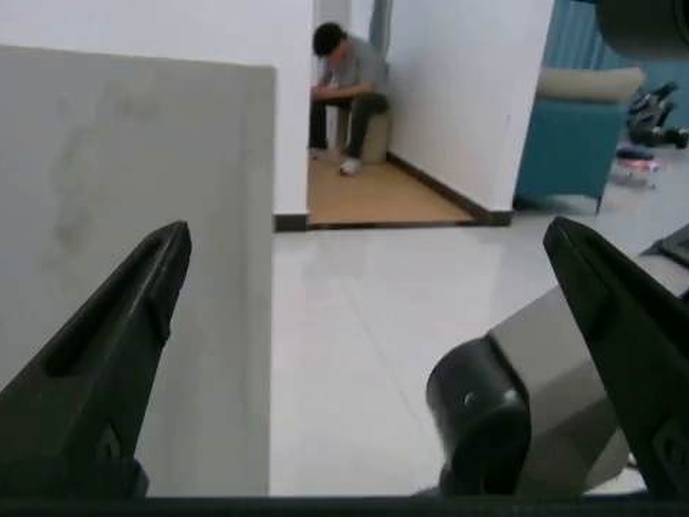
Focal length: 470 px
Prompt: If I'm looking through this camera, how far away is pixel (167, 275), in millimetres? Roughly is fine. Number only.
Response: 107

Prompt: Now determine: pixel (294, 154) or pixel (549, 112), which is farther from the camera?
Response: pixel (549, 112)

Prompt: If I'm looking through this camera, how far away is pixel (116, 441), in millimetres? Roughly is fine. Number only.
Response: 82

